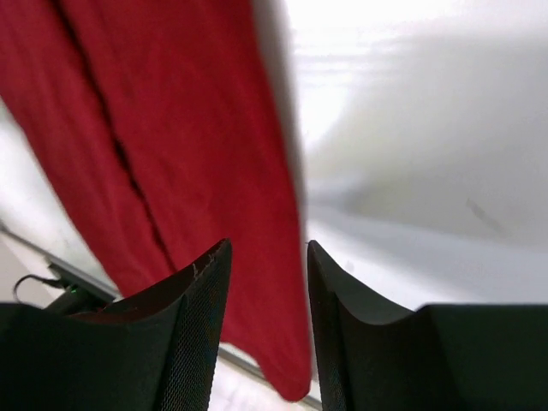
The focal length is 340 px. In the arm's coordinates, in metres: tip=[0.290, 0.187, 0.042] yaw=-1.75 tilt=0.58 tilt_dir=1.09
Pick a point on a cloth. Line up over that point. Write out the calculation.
Cloth: at (139, 98)
Going straight down, the gripper lands at: (301, 208)
Offset right in the picture: about -0.102 m
Offset up in the picture: about 0.036 m
Picture right, in the arm's axes = (cos(yaw), sin(yaw)) = (cos(-1.75), sin(-1.75)) = (-0.178, -0.984)
Picture up, in the arm's axes = (-sin(yaw), cos(yaw)) = (0.984, -0.178)
Move = offset right * picture right + offset up * picture up = -0.102 * (-0.178, -0.984) + 0.036 * (0.984, -0.178) = (0.054, 0.094) m
Target = tip + move = (0.290, 0.187) + (0.054, 0.094) = (0.344, 0.281) m
Length of the move = sqrt(0.054^2 + 0.094^2) = 0.108 m
Lined up before moving (within 0.02 m)? 0.108 >= 0.02, so no
